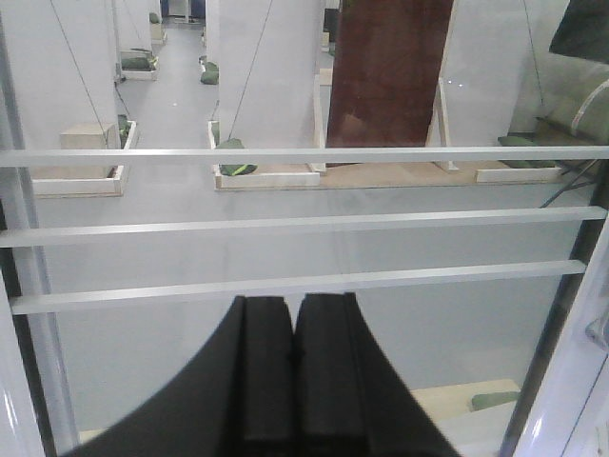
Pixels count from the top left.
depth from camera for the paired white bars at x=286, y=280
In inches, please.
18.1
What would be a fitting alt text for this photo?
A dark gripper points toward a rack with horizontal white bars, with green items and pale panels beyond it.
What's the depth of the point at x=93, y=311 in this frame (inches)?
17.4
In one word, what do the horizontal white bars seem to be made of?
Metal
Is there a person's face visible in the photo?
No, there isn't.
